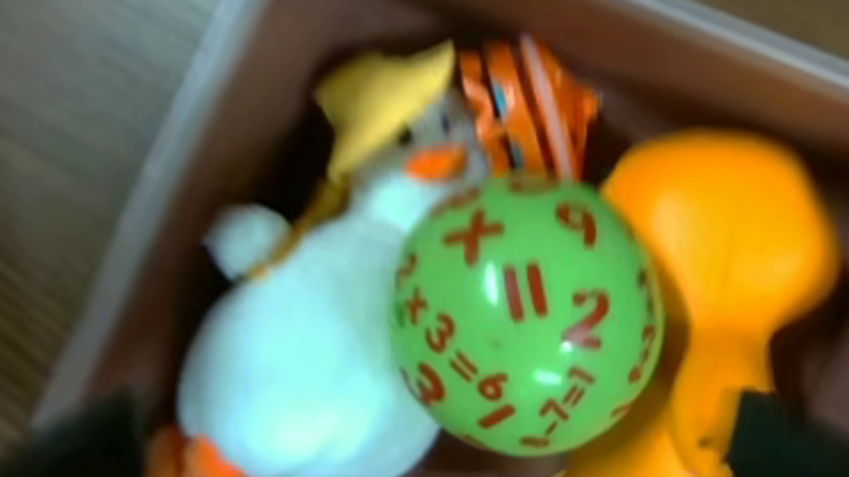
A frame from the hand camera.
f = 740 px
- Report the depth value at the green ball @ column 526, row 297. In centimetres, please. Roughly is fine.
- 16 centimetres
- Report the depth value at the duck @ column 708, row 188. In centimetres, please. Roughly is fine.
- 20 centimetres
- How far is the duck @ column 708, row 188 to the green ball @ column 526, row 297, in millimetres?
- 68 millimetres
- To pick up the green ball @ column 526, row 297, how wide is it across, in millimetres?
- 64 millimetres
